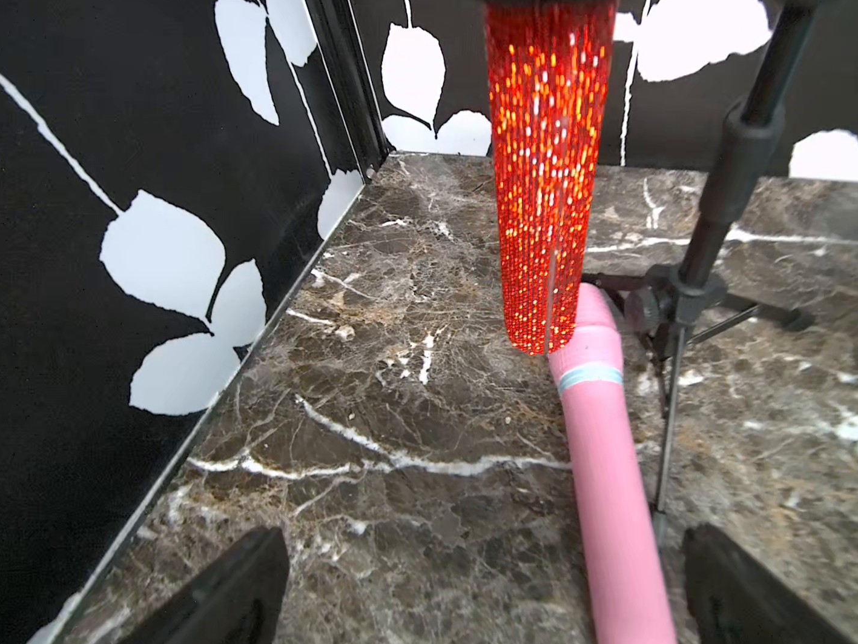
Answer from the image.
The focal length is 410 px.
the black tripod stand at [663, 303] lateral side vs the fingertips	right
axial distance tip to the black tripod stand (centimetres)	13.4
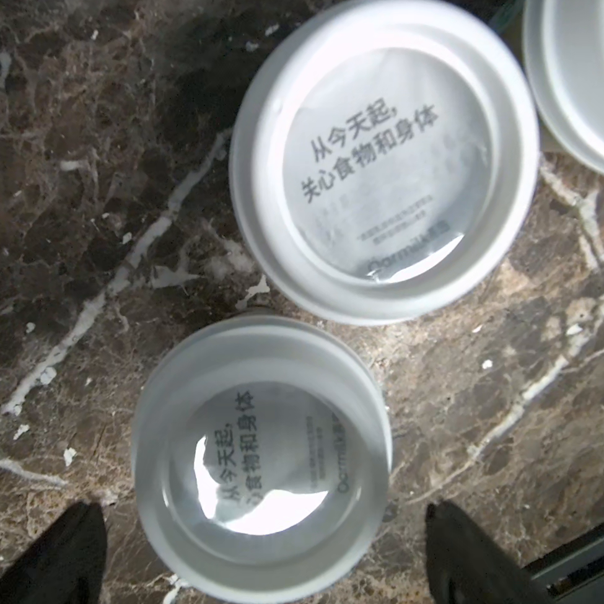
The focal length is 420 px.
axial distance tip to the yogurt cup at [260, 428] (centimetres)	2.0
